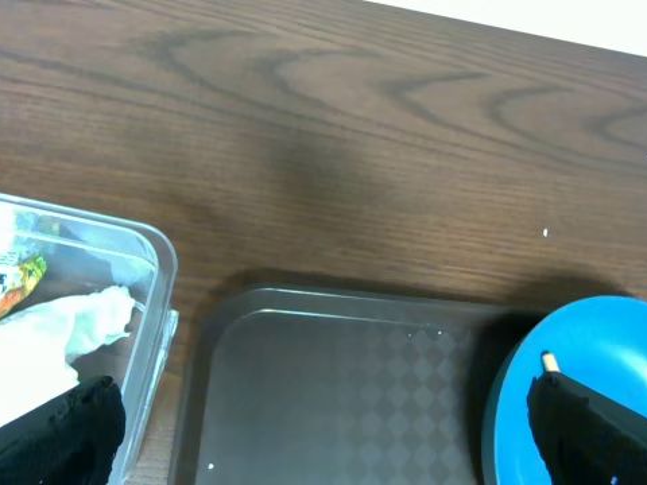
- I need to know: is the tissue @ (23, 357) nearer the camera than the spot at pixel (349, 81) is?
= yes
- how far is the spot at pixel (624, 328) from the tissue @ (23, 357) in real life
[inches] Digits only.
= 14.7
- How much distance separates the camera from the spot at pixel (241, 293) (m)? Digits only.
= 0.279
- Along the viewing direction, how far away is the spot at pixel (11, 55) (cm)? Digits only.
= 32.3
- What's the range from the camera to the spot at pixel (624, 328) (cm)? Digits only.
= 30.1
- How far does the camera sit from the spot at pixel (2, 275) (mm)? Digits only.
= 217
